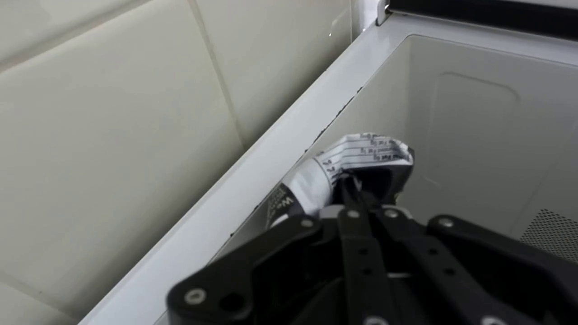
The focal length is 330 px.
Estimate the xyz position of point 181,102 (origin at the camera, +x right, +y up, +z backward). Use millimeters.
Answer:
(-65, 37, -198)

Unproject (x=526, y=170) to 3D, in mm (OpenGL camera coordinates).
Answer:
(218, -6, -306)

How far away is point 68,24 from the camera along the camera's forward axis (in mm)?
140

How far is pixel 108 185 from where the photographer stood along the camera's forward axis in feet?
0.605

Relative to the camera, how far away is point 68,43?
142 mm

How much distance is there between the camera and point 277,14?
229 mm

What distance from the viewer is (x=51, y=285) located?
0.184 meters

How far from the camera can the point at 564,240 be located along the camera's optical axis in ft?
1.108

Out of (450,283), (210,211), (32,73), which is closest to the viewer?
(450,283)

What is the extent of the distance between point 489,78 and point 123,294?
0.300 m

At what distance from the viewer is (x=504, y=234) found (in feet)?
1.286

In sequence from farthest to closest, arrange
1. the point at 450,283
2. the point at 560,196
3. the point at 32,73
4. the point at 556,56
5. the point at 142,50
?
1. the point at 560,196
2. the point at 556,56
3. the point at 142,50
4. the point at 32,73
5. the point at 450,283

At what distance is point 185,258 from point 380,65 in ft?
0.651

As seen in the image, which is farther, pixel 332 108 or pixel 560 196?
pixel 560 196

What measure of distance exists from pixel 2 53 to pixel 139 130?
2.65 inches

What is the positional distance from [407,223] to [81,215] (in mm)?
167

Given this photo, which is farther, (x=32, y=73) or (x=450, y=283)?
(x=32, y=73)

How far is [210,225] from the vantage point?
20.0 cm

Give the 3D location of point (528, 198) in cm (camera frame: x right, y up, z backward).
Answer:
(23.6, -3.5, -33.0)

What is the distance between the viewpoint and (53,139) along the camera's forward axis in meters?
0.153

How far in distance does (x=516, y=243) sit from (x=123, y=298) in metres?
0.189

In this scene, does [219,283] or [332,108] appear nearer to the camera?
[219,283]

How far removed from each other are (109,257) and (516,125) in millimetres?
325
